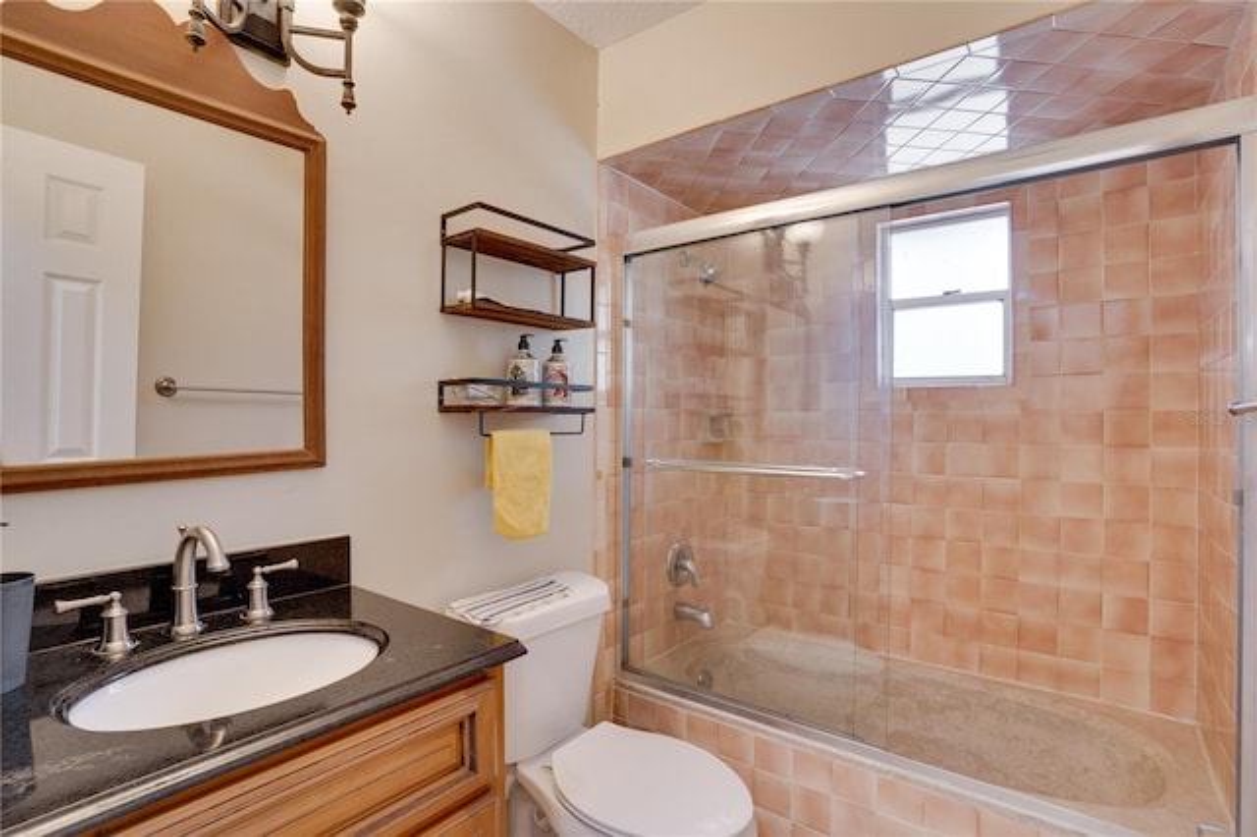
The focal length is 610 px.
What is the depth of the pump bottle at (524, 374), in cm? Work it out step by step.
Edge pixels: (522, 334), (523, 405)
Actual size ≈ 19.6 cm
Apparent size = √((523 - 522)² + (405 - 334)²) = 71 px
Depth = focal length · actual size / apparent size = 610 · 19.6 / 71 = 168.4 cm
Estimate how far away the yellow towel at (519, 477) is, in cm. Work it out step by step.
Edge pixels: (519, 429), (519, 539)
Actual size ≈ 28.9 cm
Apparent size = 539 - 429 = 110 px
Depth = focal length · actual size / apparent size = 610 · 28.9 / 110 = 160.3 cm
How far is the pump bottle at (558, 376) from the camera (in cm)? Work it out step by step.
Edge pixels: (556, 338), (557, 406)
Actual size ≈ 19.3 cm
Apparent size = √((557 - 556)² + (406 - 338)²) = 68 px
Depth = focal length · actual size / apparent size = 610 · 19.3 / 68 = 173.1 cm
